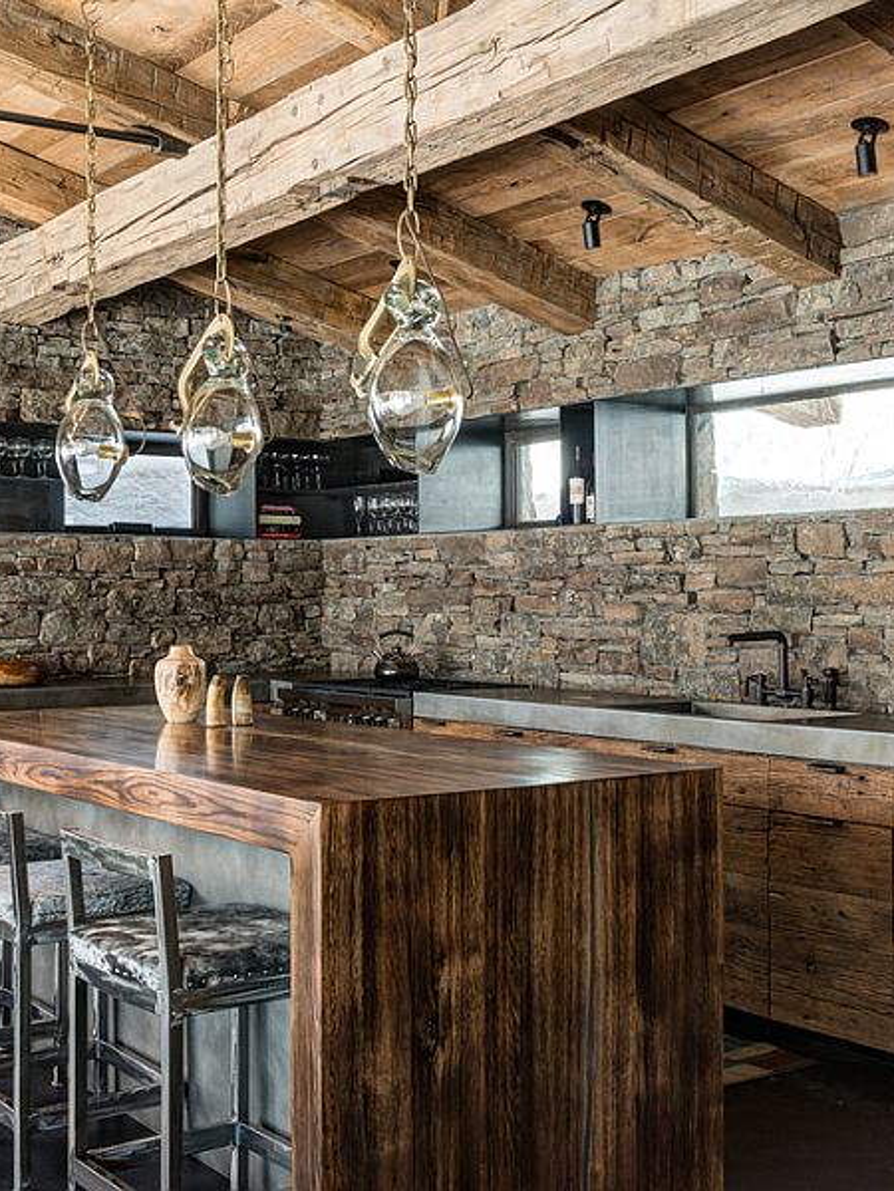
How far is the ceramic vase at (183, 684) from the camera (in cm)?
439.1
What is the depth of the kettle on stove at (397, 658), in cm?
741.4
